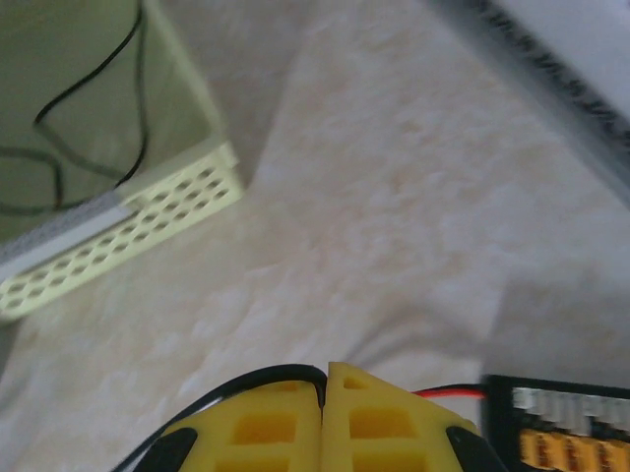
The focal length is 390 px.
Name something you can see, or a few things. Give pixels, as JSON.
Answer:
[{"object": "black strand", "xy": [245, 377]}, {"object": "thin red wire", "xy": [448, 391]}]

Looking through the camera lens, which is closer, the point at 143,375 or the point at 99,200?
the point at 99,200

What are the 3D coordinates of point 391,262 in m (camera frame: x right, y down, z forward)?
(0.049, 0.014, 0.251)

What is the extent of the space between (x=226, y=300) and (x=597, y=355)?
22.4 centimetres

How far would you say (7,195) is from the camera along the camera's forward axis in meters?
0.29

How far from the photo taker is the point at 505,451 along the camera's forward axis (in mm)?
196

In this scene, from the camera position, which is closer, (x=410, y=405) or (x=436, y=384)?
(x=410, y=405)

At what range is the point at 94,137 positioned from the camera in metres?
0.30

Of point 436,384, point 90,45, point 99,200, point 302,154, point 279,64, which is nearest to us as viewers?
point 99,200

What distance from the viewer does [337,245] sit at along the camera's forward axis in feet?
0.85

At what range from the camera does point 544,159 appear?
0.26m

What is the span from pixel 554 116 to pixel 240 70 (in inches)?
9.65

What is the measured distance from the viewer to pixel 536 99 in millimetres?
288

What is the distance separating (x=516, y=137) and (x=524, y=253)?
8.6 centimetres

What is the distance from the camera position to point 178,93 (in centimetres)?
30.7

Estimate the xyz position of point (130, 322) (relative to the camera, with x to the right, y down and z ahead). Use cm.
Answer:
(-12.2, 5.4, 25.5)

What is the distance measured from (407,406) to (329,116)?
10.01 inches

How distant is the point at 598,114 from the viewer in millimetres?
294
